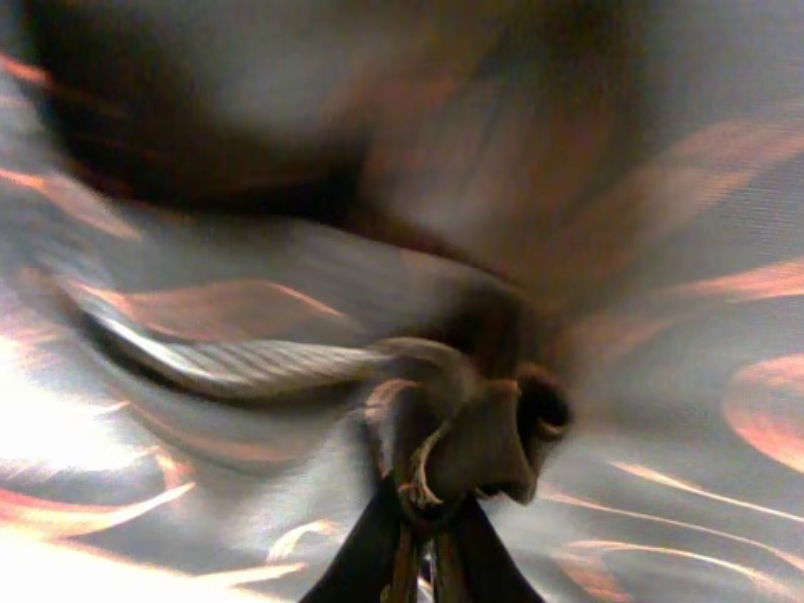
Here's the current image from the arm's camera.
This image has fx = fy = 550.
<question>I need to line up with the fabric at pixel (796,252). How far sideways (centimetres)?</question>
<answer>Close to 6.0 centimetres right.</answer>
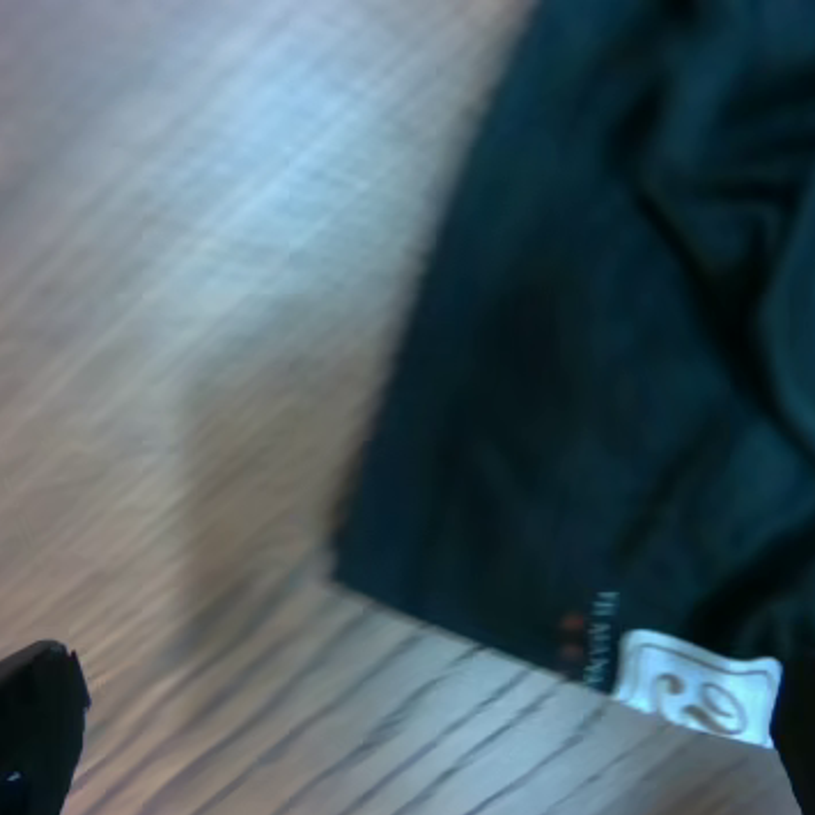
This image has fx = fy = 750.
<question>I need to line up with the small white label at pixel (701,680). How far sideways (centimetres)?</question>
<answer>Close to 5.8 centimetres right.</answer>
